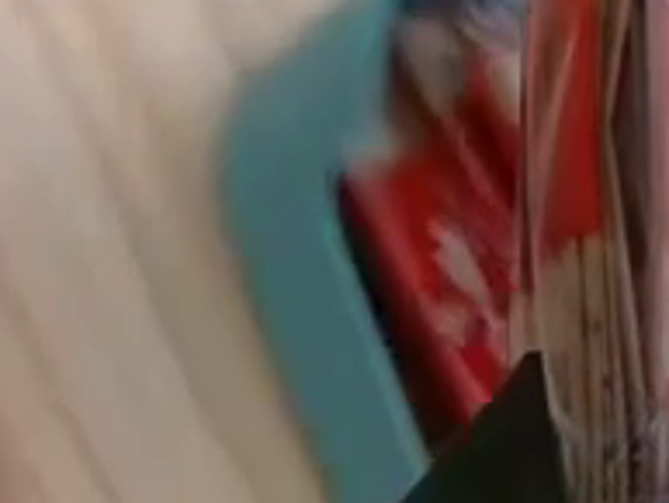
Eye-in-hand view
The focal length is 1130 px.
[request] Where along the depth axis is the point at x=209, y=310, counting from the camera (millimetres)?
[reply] About 369 mm.
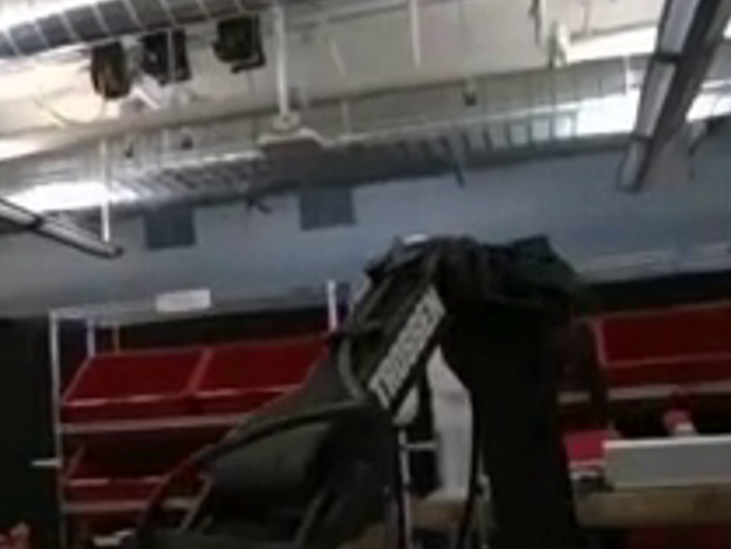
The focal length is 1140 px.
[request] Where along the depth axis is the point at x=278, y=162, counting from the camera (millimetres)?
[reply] About 5049 mm.
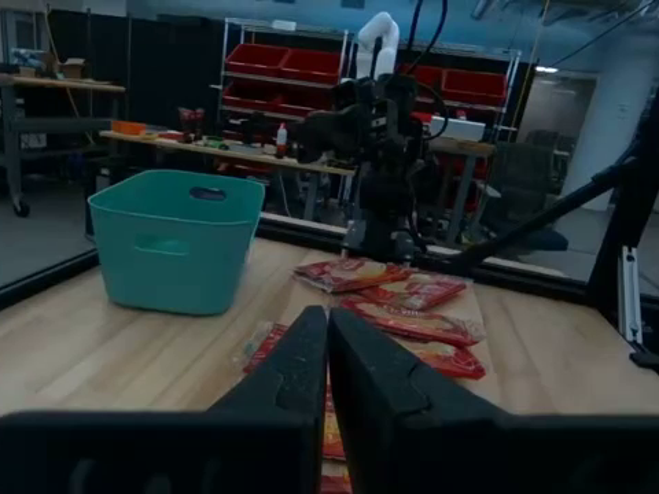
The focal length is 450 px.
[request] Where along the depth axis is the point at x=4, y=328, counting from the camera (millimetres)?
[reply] About 399 mm.
